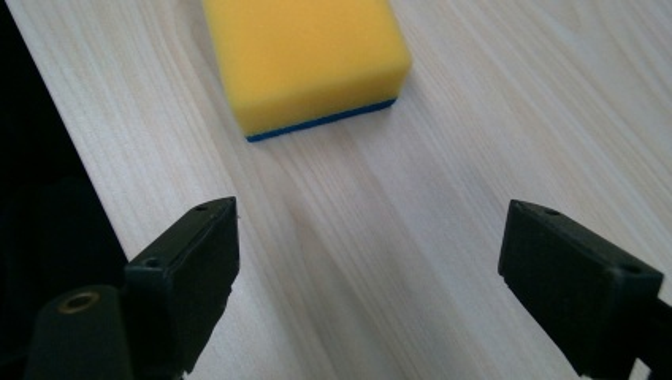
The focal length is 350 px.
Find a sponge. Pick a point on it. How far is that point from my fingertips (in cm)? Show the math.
Where the fingertips would meet: pixel (362, 216), depth ≈ 11.2 cm
Sponge: pixel (314, 57), depth ≈ 12.5 cm
Forward = object depth - fingertip depth = 12.5 - 11.2 = 1.3 cm
Right of the fingertips ≈ -1.6 cm
Down from the fingertips ≈ -5.7 cm
Straight-line distance = √(forward² + right² + down²) = √(1.3² + (-1.6)² + (-5.7)²) = 6.1 cm
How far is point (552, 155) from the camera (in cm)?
15.8
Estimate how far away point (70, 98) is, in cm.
15.2
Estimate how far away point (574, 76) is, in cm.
16.7
